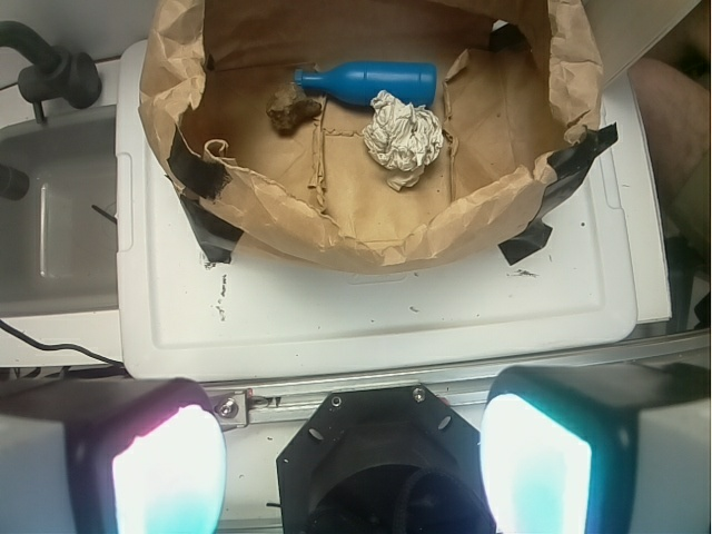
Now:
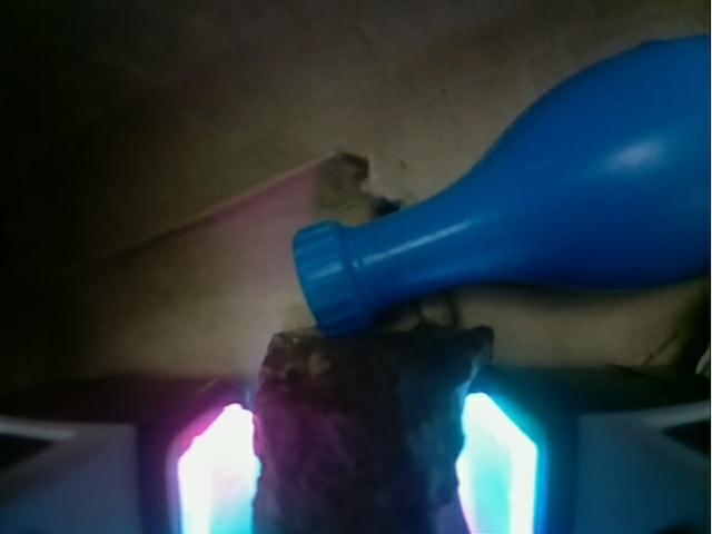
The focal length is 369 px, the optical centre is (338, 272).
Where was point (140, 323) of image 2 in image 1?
[252, 83]
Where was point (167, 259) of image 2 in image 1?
[263, 72]
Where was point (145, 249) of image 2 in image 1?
[259, 68]
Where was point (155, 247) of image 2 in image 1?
[262, 69]
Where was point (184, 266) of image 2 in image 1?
[266, 75]
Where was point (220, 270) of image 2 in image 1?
[274, 78]
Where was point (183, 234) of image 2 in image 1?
[269, 68]
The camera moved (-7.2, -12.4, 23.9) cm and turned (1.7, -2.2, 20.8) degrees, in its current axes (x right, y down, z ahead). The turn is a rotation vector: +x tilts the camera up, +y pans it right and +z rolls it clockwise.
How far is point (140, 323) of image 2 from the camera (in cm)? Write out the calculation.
Match in image 1: (252, 83)
Lens distortion: small
With the camera's turn undone = (252, 83) rotated by (-1.7, 2.2, -20.8) degrees = (210, 137)
Shift in y = 137 - 323 = -186 px
Pixels from centre = 137 - 272 = -135 px
Depth = (focal length * move down - pixels from centre * move ahead) / shift = (369 * (-12.4) - (-135) * 23.9) / (-186) = (-4575.6 - (-3226.5)) / (-186) = -1349.1 / (-186) = 7.3 cm
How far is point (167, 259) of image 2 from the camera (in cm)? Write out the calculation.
Match in image 1: (263, 72)
Lens distortion: small
With the camera's turn undone = (263, 72) rotated by (-1.7, 2.2, -20.8) degrees = (216, 124)
Shift in y = 124 - 259 = -135 px
Pixels from centre = 124 - 272 = -148 px
Depth = (focal length * move down - pixels from centre * move ahead) / shift = (369 * (-12.4) - (-148) * 23.9) / (-135) = (-4575.6 - (-3537.2)) / (-135) = -1038.4 / (-135) = 7.7 cm
